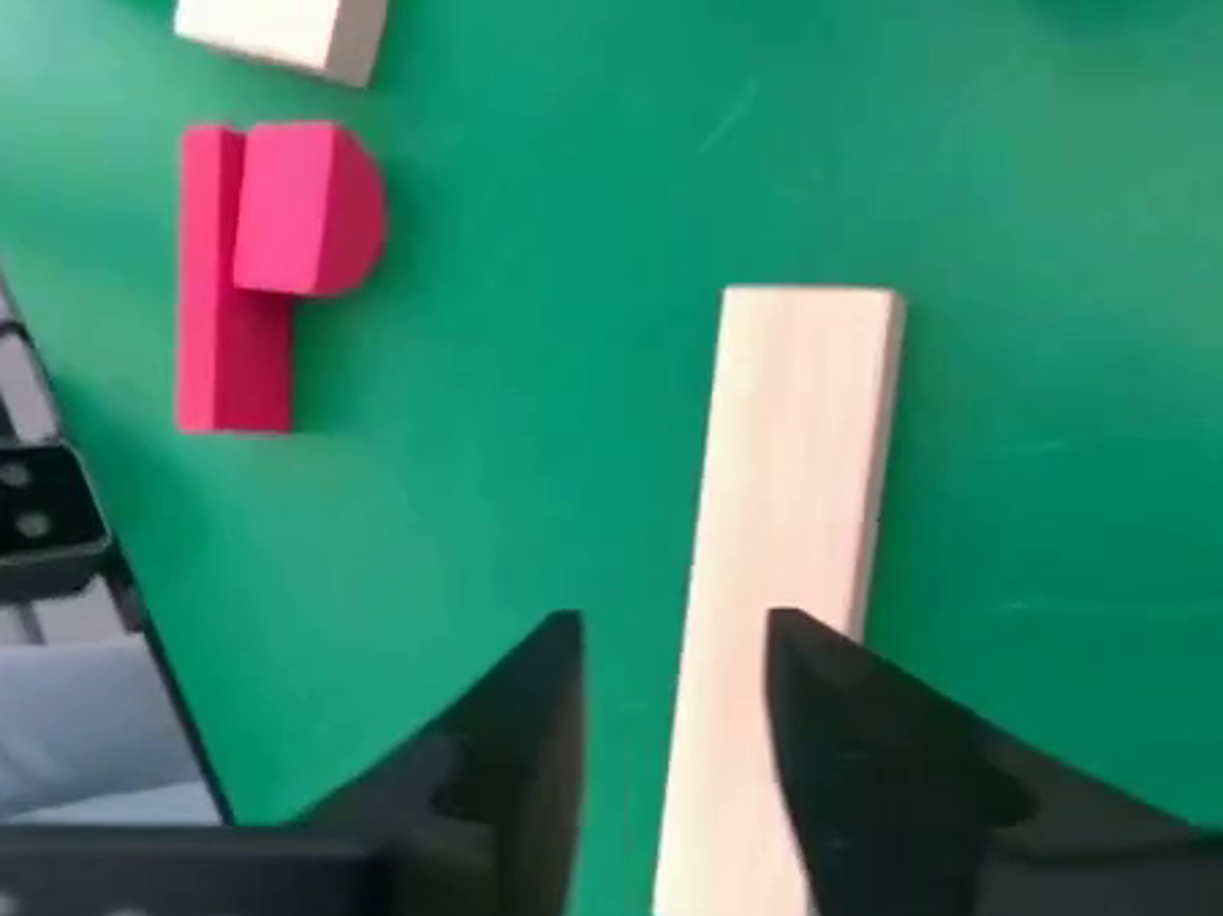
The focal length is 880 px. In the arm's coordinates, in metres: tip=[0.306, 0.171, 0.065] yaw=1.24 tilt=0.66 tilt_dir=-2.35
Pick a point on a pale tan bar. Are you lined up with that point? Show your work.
Pale tan bar: at (800, 517)
Going straight down, the gripper lands at: (833, 575)
Offset right in the picture ≈ -0.006 m
Offset up in the picture ≈ 0.009 m
Picture right, in the arm's axes = (cos(yaw), sin(yaw)) = (cos(1.24), sin(1.24)) = (0.325, 0.946)
Picture up, in the arm's axes = (-sin(yaw), cos(yaw)) = (-0.946, 0.325)
Move = offset right × picture right + offset up × picture up = -0.006 × (0.325, 0.946) + 0.009 × (-0.946, 0.325) = (-0.010, -0.003) m
Goal = tip + move = (0.306, 0.171) + (-0.010, -0.003) = (0.296, 0.168) m
Length of the move = √((-0.010)² + (-0.003)²) = 0.010 m
Lined up (within 0.02 m)? 0.010 < 0.02, so yes
